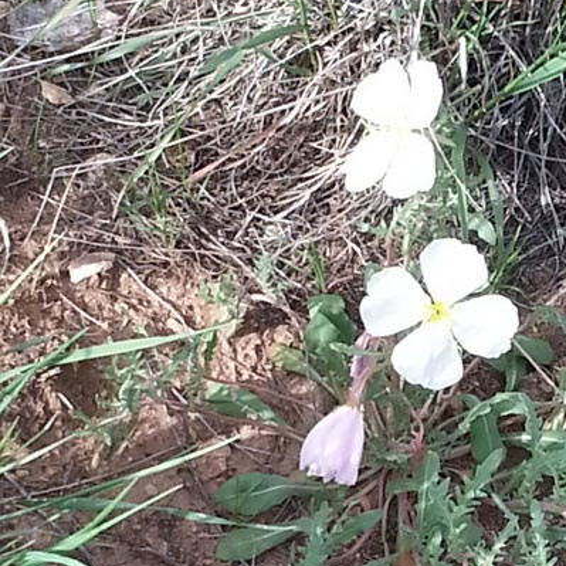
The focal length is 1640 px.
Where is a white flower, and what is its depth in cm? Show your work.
Position in the image: (439, 314)
Edge pixels: (362, 317), (517, 312)
Span in pixels = √((517 - 362)² + (317 - 312)²) = 155 px
Actual span ≈ 6.5 cm
Depth = focal length × actual span / span in pixels = 1640 × 6.5 / 155 = 68.8 cm
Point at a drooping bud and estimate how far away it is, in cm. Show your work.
Position in the image: (335, 446)
Edge pixels: (322, 478), (352, 406)
Span in pixels = √((352 - 322)² + (478 - 406)²) = 78 px
Actual span ≈ 3.4 cm
Depth = focal length × actual span / span in pixels = 1640 × 3.4 / 78 = 71.5 cm
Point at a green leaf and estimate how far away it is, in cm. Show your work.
Position in the image: (261, 492)
Edge pixels: (216, 497), (322, 484)
Span in pixels = √((322 - 216)² + (497 - 484)²) = 107 px
Actual span ≈ 5.0 cm
Depth = focal length × actual span / span in pixels = 1640 × 5.0 / 107 = 76.6 cm
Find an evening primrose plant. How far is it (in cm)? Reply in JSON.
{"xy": [430, 441], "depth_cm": 78.1}
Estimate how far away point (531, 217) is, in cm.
84.1
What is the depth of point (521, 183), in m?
0.841
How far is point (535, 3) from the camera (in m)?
0.815
